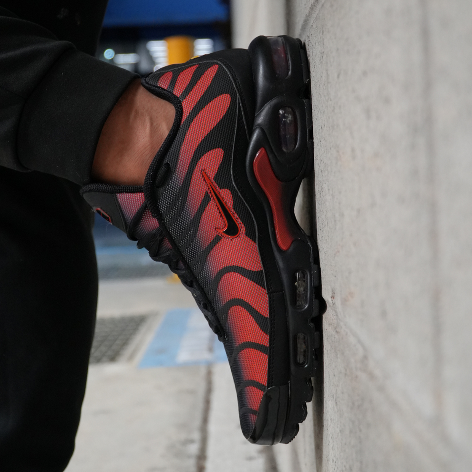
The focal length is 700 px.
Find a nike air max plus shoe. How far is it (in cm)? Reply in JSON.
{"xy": [239, 219], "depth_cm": 51.2}
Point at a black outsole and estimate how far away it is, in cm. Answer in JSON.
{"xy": [300, 251], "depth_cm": 50.6}
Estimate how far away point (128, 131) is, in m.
0.496
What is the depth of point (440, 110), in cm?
30.7
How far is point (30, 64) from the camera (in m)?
0.472
